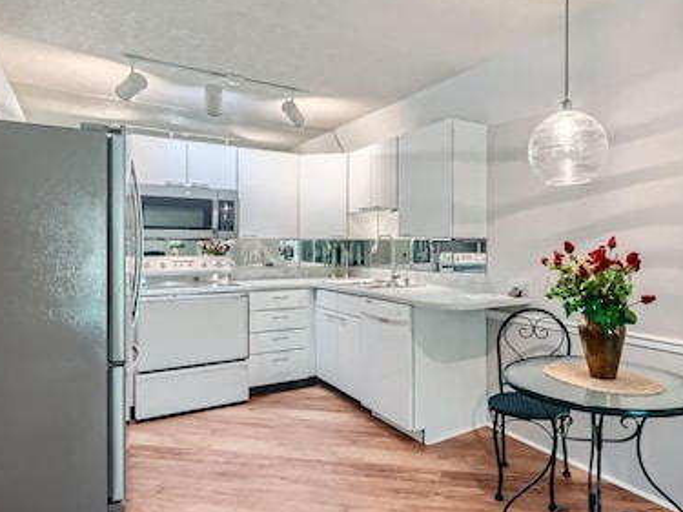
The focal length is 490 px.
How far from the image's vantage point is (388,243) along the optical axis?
4.39 m

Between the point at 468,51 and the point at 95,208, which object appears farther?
the point at 468,51

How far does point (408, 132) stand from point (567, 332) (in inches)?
83.1

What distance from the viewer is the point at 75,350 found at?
2359 millimetres

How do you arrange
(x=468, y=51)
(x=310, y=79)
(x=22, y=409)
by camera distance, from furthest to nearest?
(x=310, y=79) > (x=468, y=51) > (x=22, y=409)

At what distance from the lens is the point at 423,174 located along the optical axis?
135 inches

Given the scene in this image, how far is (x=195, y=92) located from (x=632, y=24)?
3.21m

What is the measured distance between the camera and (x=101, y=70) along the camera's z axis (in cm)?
374

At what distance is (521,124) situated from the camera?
2912 mm

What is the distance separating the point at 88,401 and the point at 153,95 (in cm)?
273

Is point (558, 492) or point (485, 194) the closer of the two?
point (558, 492)

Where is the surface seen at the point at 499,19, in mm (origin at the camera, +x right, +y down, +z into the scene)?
(883, -1311, 2560)

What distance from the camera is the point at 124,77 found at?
3.87m

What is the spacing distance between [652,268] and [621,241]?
0.21 m

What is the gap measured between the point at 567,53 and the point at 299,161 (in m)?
2.89

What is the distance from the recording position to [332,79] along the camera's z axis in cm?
370

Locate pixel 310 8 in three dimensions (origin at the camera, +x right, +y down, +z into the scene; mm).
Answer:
(-145, -1312, 2596)

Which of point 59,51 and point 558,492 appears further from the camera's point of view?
point 59,51

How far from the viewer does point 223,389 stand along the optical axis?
153 inches

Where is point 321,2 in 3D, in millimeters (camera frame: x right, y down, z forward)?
(-86, -1309, 2525)

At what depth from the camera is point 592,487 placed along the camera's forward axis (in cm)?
223

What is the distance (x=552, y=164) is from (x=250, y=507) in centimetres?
212

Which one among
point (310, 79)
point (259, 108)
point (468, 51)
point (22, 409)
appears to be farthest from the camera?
point (259, 108)
